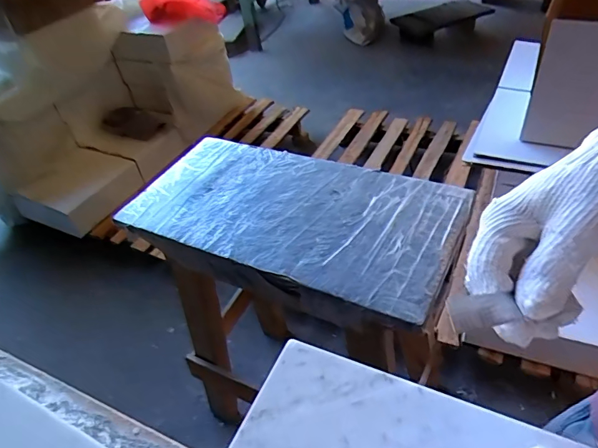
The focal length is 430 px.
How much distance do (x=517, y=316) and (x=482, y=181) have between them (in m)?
1.271

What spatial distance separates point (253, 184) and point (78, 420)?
1.566 ft

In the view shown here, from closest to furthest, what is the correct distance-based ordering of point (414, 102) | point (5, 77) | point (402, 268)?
1. point (402, 268)
2. point (5, 77)
3. point (414, 102)

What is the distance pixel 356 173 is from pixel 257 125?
1240mm

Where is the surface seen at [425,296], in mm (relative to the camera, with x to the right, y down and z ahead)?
(147, 85, 502)

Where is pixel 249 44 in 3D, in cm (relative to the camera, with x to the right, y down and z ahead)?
(-30.2, -110.4, 265.9)

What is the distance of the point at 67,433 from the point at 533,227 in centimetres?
30.8

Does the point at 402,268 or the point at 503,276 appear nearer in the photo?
the point at 503,276

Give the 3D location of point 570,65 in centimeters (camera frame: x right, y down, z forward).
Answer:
(54.5, -31.7, 86.6)

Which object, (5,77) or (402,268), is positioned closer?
(402,268)

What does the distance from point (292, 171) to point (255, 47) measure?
89.36 inches

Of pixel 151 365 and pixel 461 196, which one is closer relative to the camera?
pixel 461 196

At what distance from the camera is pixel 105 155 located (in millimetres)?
1704

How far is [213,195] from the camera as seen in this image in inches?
28.06

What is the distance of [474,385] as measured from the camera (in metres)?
1.064

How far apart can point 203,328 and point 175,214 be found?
40.5cm

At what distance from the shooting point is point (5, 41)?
1551 millimetres

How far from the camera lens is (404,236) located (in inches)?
22.80

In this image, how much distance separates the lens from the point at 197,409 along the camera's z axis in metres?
1.133

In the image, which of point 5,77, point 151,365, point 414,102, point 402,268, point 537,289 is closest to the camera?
point 537,289

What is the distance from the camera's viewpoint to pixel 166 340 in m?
1.272

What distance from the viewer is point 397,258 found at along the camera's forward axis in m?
0.554

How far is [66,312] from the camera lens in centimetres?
142.8
